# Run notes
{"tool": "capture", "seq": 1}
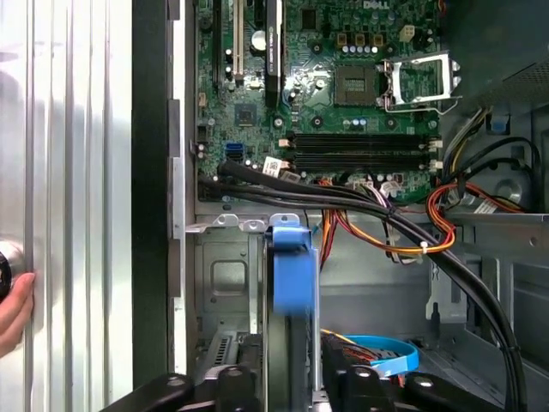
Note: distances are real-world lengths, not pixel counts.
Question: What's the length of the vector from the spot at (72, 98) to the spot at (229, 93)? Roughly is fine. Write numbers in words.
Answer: Six inches.

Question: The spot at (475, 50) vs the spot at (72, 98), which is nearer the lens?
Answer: The spot at (475, 50).

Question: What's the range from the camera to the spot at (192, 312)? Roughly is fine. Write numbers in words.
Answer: Twelve inches.

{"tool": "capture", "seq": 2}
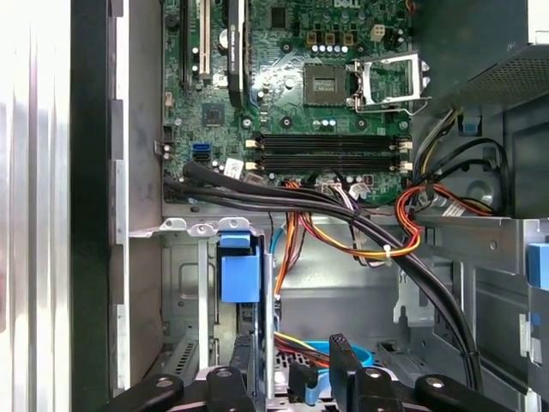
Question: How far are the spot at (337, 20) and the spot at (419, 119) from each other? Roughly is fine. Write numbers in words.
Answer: Five inches.

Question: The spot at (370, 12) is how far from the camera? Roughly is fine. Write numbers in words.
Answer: Thirteen inches.

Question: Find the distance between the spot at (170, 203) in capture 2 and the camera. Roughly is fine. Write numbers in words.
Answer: Thirteen inches.

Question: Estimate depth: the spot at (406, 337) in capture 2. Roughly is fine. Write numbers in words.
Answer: Fourteen inches.

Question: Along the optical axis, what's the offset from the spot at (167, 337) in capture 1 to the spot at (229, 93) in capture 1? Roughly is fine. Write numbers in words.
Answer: Six inches.

